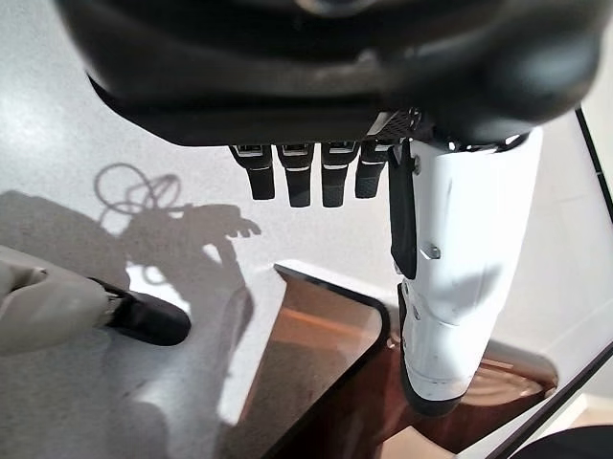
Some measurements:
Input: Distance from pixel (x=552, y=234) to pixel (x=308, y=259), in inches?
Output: approx. 34.5 inches
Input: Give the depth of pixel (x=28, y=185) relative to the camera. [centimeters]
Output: approx. 45.7 centimeters
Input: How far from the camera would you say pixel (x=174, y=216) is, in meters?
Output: approx. 0.534 meters
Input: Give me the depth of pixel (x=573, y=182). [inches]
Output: approx. 44.6 inches
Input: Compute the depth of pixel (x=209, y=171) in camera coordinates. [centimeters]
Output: approx. 57.0 centimeters
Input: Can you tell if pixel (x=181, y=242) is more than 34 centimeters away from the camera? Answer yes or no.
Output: yes
